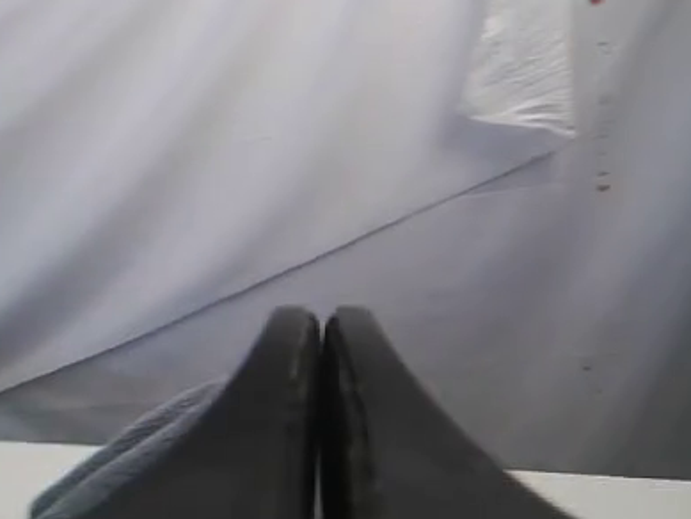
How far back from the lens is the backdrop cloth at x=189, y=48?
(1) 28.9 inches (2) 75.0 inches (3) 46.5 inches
3

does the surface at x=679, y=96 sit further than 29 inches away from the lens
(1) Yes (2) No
1

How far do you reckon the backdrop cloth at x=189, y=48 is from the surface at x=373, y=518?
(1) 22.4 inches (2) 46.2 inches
2

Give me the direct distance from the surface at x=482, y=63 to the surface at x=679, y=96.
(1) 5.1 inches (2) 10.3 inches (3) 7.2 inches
2

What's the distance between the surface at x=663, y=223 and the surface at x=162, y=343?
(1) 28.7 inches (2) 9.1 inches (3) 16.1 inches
1

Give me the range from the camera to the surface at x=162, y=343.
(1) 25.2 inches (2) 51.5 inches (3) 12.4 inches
2

